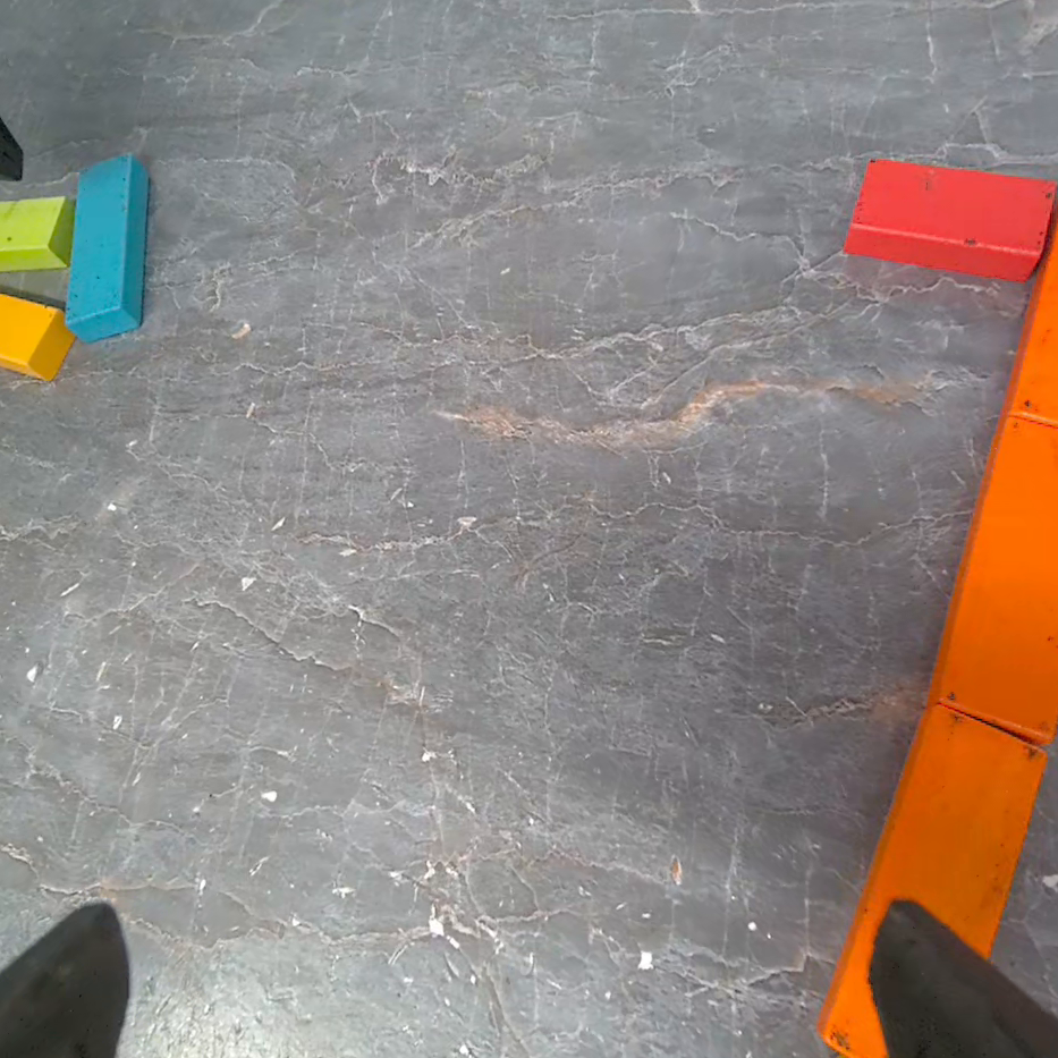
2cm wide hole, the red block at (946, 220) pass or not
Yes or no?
no
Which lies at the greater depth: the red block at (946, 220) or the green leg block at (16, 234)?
green leg block
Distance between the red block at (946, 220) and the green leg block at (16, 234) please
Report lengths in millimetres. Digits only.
411
